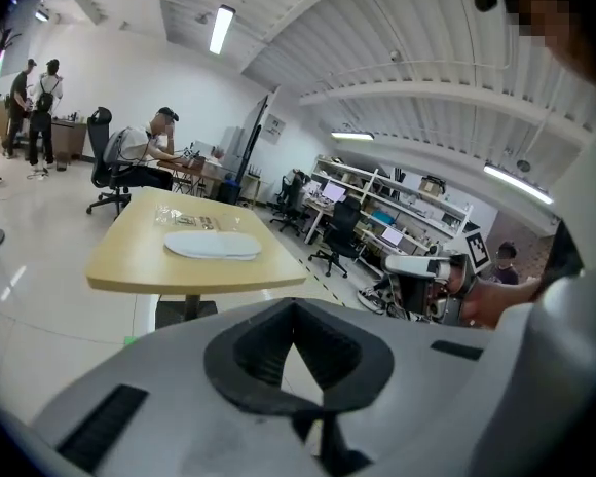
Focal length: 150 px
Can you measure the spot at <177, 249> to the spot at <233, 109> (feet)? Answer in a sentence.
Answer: That's roughly 12 feet.
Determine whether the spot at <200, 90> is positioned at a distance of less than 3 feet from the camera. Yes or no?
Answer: No
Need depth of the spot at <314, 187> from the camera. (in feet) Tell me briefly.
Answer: Roughly 12 feet from the viewpoint.
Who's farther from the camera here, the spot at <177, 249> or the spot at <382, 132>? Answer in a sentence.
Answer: The spot at <382, 132> is further away.
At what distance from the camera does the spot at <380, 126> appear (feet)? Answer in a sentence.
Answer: The depth is 9 feet.
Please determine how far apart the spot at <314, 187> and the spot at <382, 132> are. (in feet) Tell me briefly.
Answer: Best guess: 7 feet.
